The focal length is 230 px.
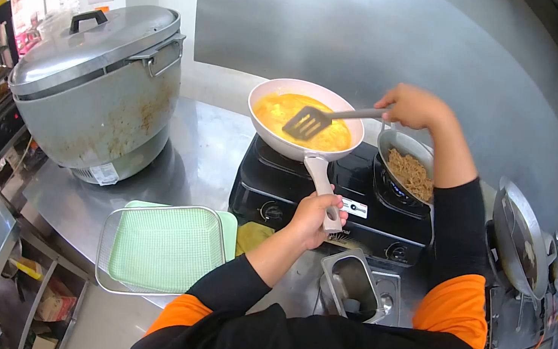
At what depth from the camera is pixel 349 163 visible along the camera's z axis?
2.281 feet

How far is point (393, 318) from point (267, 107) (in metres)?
0.694

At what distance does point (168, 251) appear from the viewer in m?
0.483

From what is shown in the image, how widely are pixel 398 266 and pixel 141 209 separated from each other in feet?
2.382

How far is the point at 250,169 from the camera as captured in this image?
0.579 metres

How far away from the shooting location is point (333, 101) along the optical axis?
67.7 centimetres

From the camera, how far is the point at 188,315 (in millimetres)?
246

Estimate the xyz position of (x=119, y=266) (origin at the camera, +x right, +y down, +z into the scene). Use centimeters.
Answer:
(-36.7, 21.2, 41.3)

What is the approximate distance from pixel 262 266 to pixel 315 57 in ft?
2.843

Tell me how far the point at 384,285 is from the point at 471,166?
1.518 feet

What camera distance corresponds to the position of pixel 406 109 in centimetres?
26.6

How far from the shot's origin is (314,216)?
345 mm

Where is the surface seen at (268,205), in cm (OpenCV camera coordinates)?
(-2.5, 7.5, 55.1)

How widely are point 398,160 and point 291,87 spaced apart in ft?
1.309

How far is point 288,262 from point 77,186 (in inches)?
27.74

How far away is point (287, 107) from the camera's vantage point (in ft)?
2.113

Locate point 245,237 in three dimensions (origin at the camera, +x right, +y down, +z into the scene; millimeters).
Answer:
(-80, 153, 551)

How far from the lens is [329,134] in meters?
0.604
